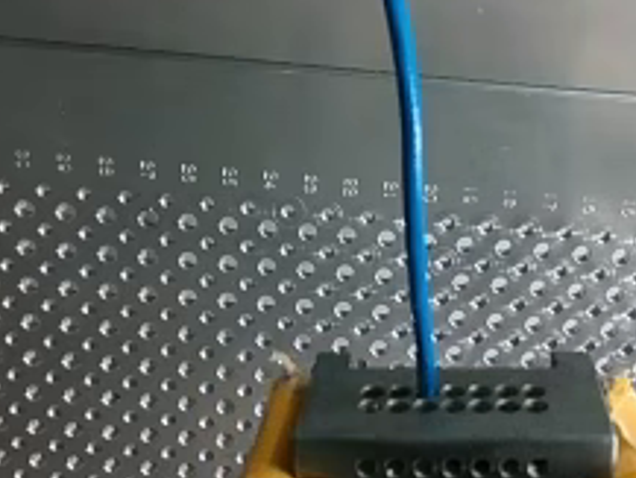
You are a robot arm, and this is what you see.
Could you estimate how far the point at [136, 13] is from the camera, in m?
0.435 m
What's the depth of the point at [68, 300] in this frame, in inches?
18.7 in
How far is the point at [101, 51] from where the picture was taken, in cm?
44.2 cm
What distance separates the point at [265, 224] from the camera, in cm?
45.4 cm
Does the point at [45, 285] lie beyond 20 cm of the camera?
Yes
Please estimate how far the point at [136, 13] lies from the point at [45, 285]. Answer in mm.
146 mm
